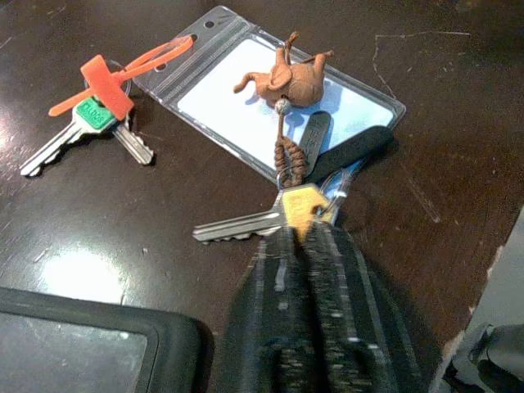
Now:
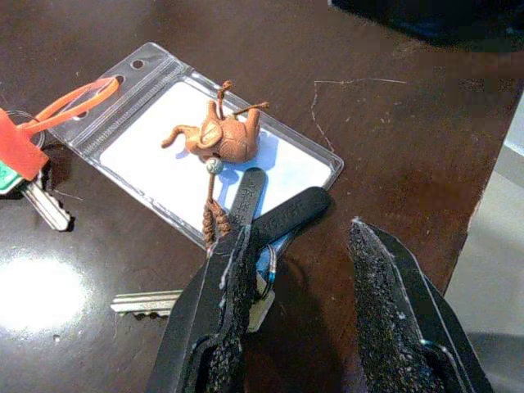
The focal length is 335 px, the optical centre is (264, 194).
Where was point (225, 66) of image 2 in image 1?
[289, 25]
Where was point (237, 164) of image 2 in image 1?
[303, 107]
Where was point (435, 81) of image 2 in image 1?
[502, 30]
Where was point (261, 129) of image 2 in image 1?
[325, 78]
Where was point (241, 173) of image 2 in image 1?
[306, 116]
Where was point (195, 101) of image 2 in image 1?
[262, 55]
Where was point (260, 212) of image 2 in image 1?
[326, 148]
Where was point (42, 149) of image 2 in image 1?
[129, 97]
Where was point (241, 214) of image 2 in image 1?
[308, 148]
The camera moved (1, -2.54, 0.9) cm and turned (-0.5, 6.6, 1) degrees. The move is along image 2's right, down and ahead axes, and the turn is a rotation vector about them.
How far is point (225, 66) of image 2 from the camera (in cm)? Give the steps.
Same point in image 1: (289, 25)
Lens distortion: small
Corrected for the turn = (289, 25) rotated by (0.5, -6.6, -1) degrees = (247, 21)
Disparity in y = 21 - 66 = -45 px
Pixels from centre = 21 - 194 = -173 px
Depth = (focal length · move down - pixels from centre · move ahead) / disparity = (335 · (-2.54) - (-173) · 0.9) / (-45) = (-850.9 - (-155.7)) / (-45) = -695.2 / (-45) = 15.4 cm
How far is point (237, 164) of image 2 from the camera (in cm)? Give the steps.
Same point in image 1: (303, 107)
Lens distortion: small
Corrected for the turn = (303, 107) rotated by (0.5, -6.6, -1) degrees = (263, 104)
Disparity in y = 104 - 164 = -60 px
Pixels from centre = 104 - 194 = -90 px
Depth = (focal length · move down - pixels from centre · move ahead) / disparity = (335 · (-2.54) - (-90) · 0.9) / (-60) = (-850.9 - (-81)) / (-60) = -769.9 / (-60) = 12.8 cm
